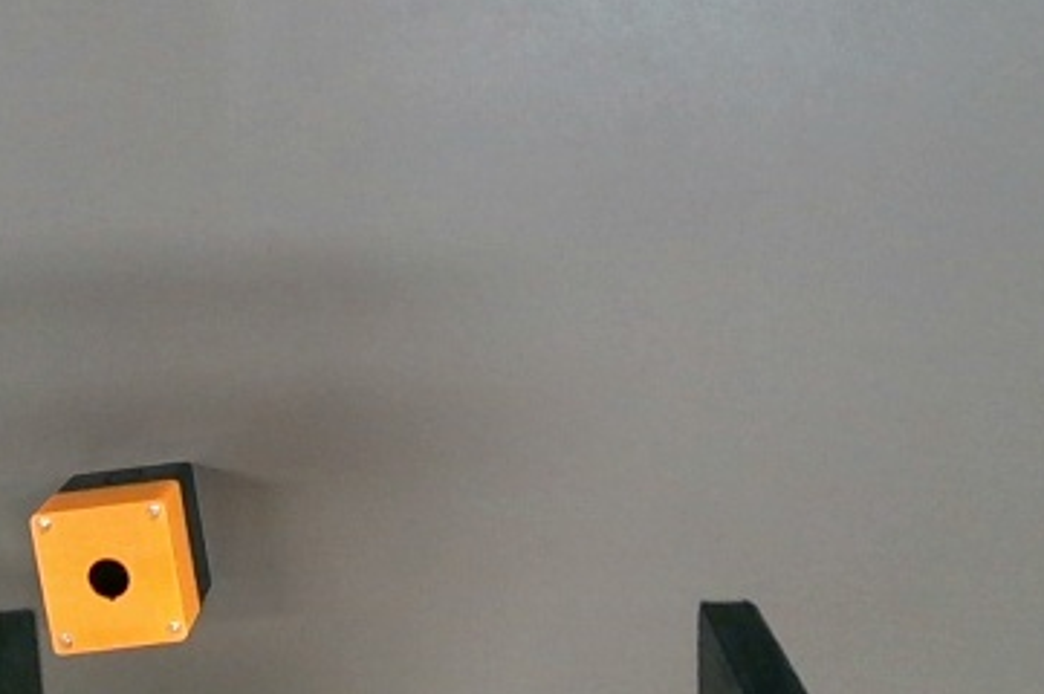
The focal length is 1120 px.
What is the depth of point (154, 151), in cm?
62.0
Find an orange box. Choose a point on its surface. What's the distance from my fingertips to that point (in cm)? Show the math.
Where the fingertips would meet: at (369, 626), depth ≈ 16.4 cm
Orange box: at (120, 545), depth ≈ 58.1 cm
Ahead = object depth − fingertip depth = 58.1 − 16.4 = 41.7 cm
Right of the fingertips ≈ -15.8 cm
Down from the fingertips ≈ 11.0 cm
Straight-line distance = √(ahead² + right² + down²) = √(41.7² + (-15.8)² + 11.0²) = 45.9 cm
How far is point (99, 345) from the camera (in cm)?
63.2
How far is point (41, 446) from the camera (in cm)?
63.9
